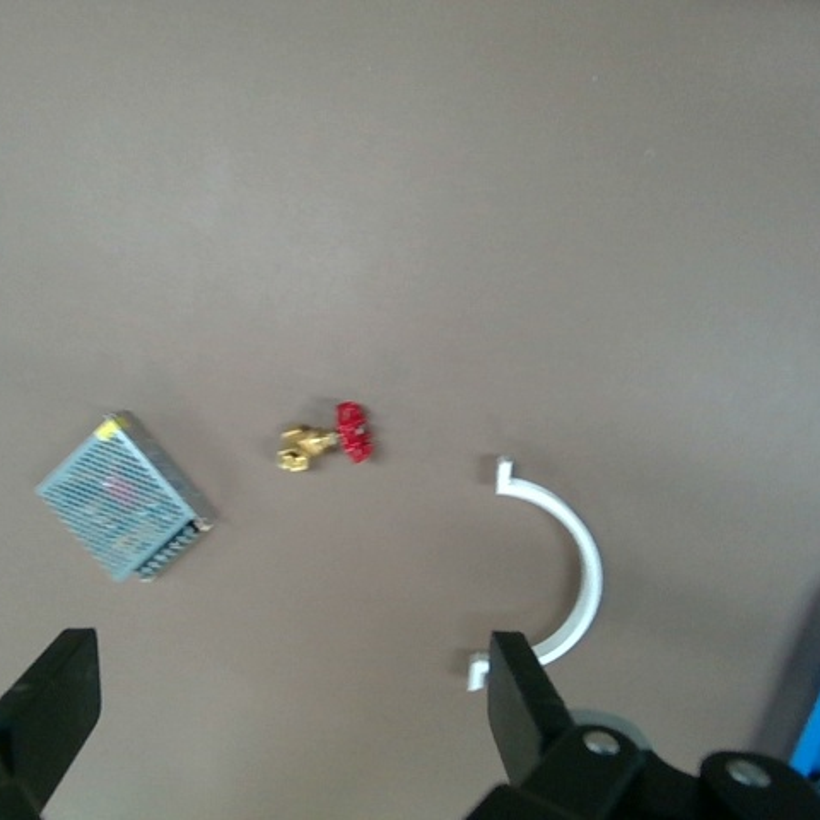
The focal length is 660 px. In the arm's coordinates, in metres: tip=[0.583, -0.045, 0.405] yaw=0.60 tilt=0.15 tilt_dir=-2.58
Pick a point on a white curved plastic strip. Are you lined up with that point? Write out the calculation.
White curved plastic strip: pixel (581, 614)
Going straight down, the gripper lands at: (393, 449)
Error right in the picture ≈ 0.153 m
Error up in the picture ≈ -0.134 m
Picture right, in the arm's axes = (cos(yaw), sin(yaw)) = (cos(0.60), sin(0.60)) = (0.825, 0.565)
Picture up, in the arm's axes = (-sin(yaw), cos(yaw)) = (-0.565, 0.825)
Move = error right · picture right + error up · picture up = 0.153 · (0.825, 0.565) + (-0.134) · (-0.565, 0.825) = (0.202, -0.024) m
New position = tip + move = (0.583, -0.045) + (0.202, -0.024) = (0.785, -0.069) m
Length of the move = √(0.202² + (-0.024)²) = 0.203 m
Lined up (within 0.02 m)? 0.203 ≥ 0.02, so no
